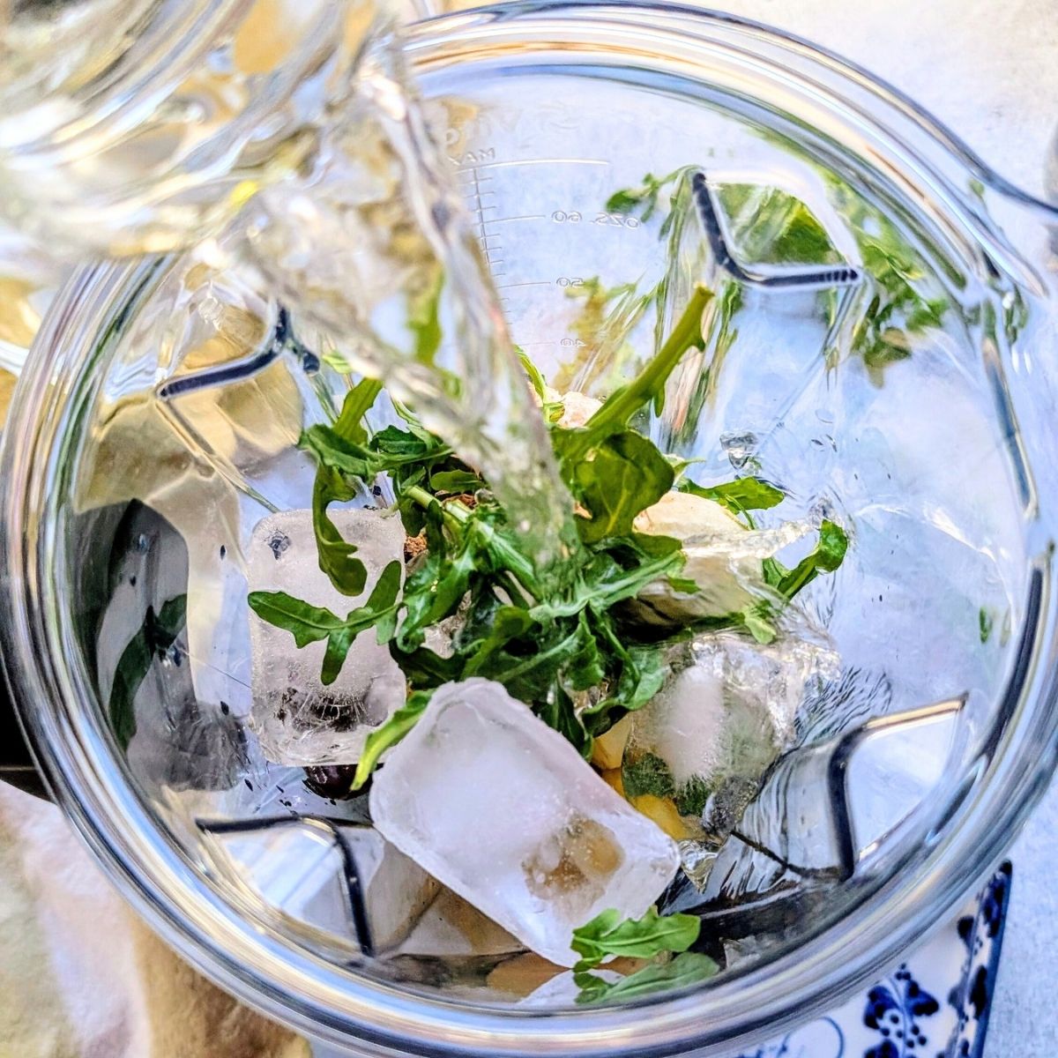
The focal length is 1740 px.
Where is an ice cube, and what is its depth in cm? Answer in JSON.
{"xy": [517, 819], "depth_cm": 25.4}
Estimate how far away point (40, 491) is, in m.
0.263
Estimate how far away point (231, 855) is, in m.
0.265
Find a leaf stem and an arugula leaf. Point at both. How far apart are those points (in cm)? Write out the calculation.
Leaf stem: pixel (649, 372), depth ≈ 25.7 cm
Arugula leaf: pixel (342, 493), depth ≈ 27.1 cm
Offset in the image plane ≈ 5.0 cm
Depth offset = 27.1 - 25.7 = 1.4 cm
Distance = sqrt(offset in the image plane^2 + depth offset^2) = sqrt(5.0^2 + 1.4^2) = 5.2 cm
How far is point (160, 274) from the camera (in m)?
0.267
